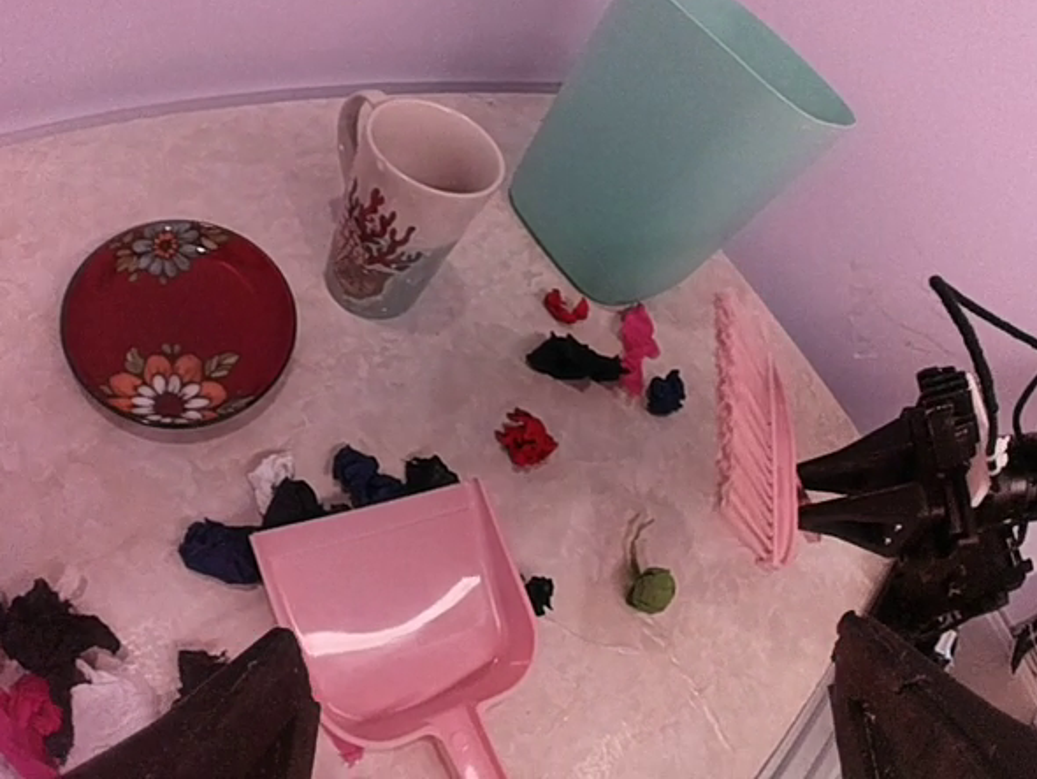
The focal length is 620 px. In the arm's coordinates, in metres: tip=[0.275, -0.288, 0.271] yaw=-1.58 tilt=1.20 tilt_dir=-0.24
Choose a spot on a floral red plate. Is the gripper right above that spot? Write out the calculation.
Floral red plate: at (178, 326)
Spot straight below the gripper: (333, 729)
Gap right in the picture ~ -0.142 m
Gap up in the picture ~ 0.217 m
Picture right, in the arm's axes = (cos(yaw), sin(yaw)) = (cos(-1.58), sin(-1.58)) = (-0.009, -1.000)
Picture up, in the arm's axes = (-sin(yaw), cos(yaw)) = (1.000, -0.009)
Move = gap right * picture right + gap up * picture up = -0.142 * (-0.009, -1.000) + 0.217 * (1.000, -0.009) = (0.218, 0.140) m
Target = tip + move = (0.275, -0.288) + (0.218, 0.140) = (0.493, -0.148) m
Distance to move = sqrt(0.218**2 + 0.140**2) = 0.259 m
Lined up (within 0.02 m)? 0.259 >= 0.02, so no
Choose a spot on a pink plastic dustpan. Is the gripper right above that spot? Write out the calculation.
Pink plastic dustpan: at (399, 595)
Spot straight below the gripper: (333, 729)
Gap right in the picture ~ 0.030 m
Gap up in the picture ~ 0.081 m
Picture right, in the arm's axes = (cos(yaw), sin(yaw)) = (cos(-1.58), sin(-1.58)) = (-0.009, -1.000)
Picture up, in the arm's axes = (-sin(yaw), cos(yaw)) = (1.000, -0.009)
Move = gap right * picture right + gap up * picture up = 0.030 * (-0.009, -1.000) + 0.081 * (1.000, -0.009) = (0.081, -0.031) m
Target = tip + move = (0.275, -0.288) + (0.081, -0.031) = (0.356, -0.319) m
Distance to move = sqrt(0.081**2 + (-0.031)**2) = 0.087 m
Lined up (within 0.02 m)? 0.087 >= 0.02, so no
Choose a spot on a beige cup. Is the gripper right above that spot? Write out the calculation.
Beige cup: at (405, 180)
Spot straight below the gripper: (333, 729)
Gap right in the picture ~ -0.032 m (as if seen from straight overhead; perspective puts the point's pixel right of the landing spot)
Gap up in the picture ~ 0.269 m
Picture right, in the arm's axes = (cos(yaw), sin(yaw)) = (cos(-1.58), sin(-1.58)) = (-0.009, -1.000)
Picture up, in the arm's axes = (-sin(yaw), cos(yaw)) = (1.000, -0.009)
Move = gap right * picture right + gap up * picture up = -0.032 * (-0.009, -1.000) + 0.269 * (1.000, -0.009) = (0.269, 0.030) m
Target = tip + move = (0.275, -0.288) + (0.269, 0.030) = (0.544, -0.258) m
Distance to move = sqrt(0.269**2 + 0.030**2) = 0.271 m
Lined up (within 0.02 m)? 0.271 >= 0.02, so no
